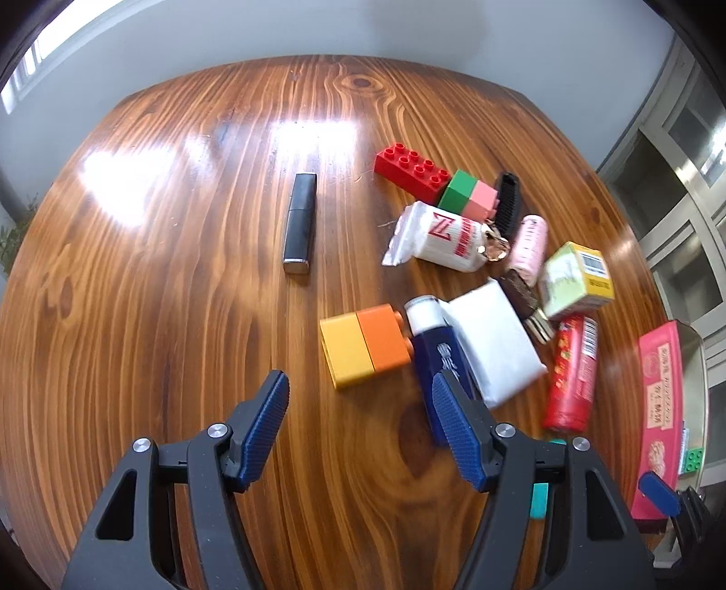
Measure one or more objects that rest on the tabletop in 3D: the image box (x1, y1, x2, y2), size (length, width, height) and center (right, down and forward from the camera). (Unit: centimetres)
1. white plastic wrapper: [382, 202, 487, 272], [6.4, 4.7, 3.8], [5.1, -3.2, 18.3] cm
2. black lipstick tube: [283, 173, 317, 275], [8.2, 1.9, 1.9], [-4.3, -5.1, 19.0] cm

